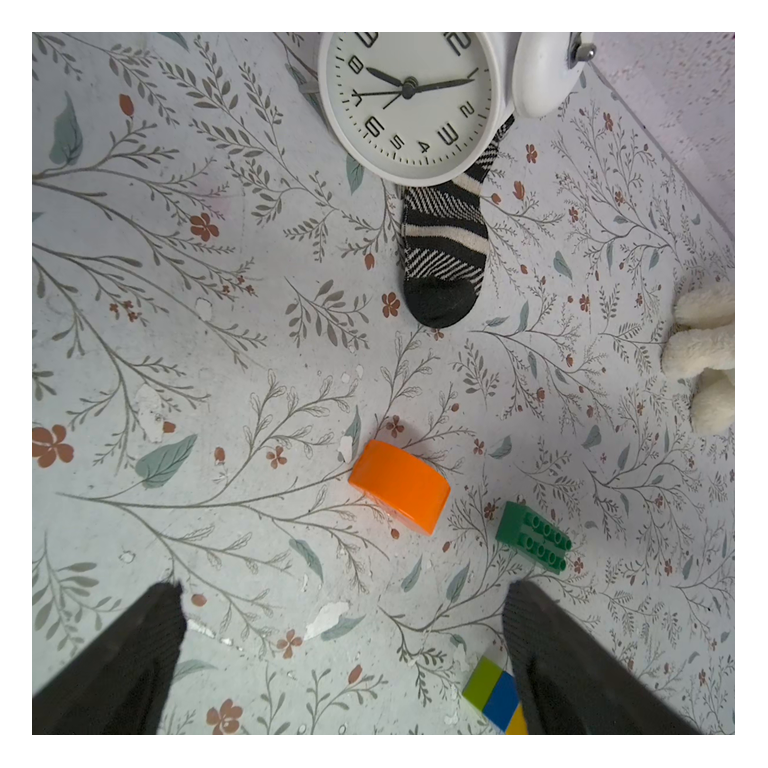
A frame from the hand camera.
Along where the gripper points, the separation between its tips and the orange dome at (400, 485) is twelve centimetres.
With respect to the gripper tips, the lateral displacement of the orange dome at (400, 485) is three centimetres right.
